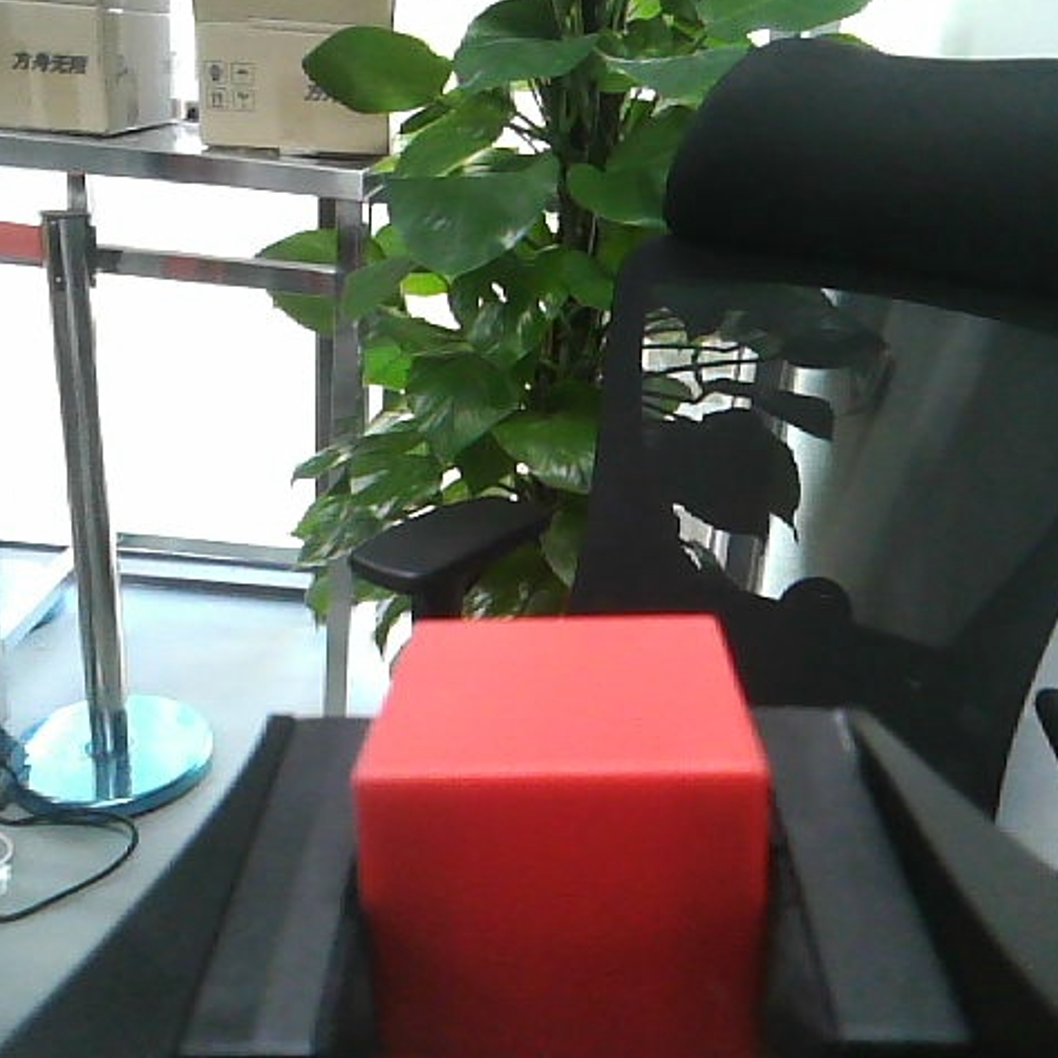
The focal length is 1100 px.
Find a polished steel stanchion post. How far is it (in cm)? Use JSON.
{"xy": [117, 750], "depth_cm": 170.9}
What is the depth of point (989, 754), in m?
0.946
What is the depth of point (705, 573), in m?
1.084
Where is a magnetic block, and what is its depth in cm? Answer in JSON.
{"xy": [564, 783], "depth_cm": 7.8}
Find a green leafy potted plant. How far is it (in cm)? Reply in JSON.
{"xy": [555, 202], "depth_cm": 130.9}
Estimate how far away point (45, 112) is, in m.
1.462
